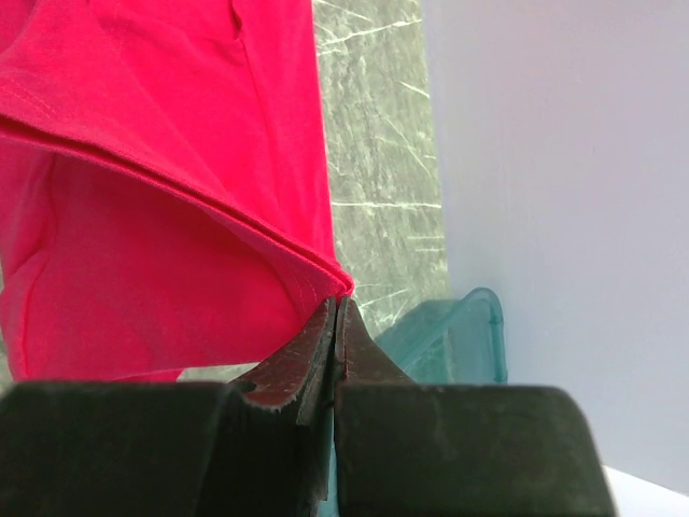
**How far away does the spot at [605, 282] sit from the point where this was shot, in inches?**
19.6 inches

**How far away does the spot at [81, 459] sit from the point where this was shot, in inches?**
1.2 inches

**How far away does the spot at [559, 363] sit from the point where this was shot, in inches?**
22.5 inches

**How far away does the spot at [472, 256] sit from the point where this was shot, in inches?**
23.9 inches

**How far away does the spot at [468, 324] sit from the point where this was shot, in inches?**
24.1 inches

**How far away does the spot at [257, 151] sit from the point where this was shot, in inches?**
14.1 inches

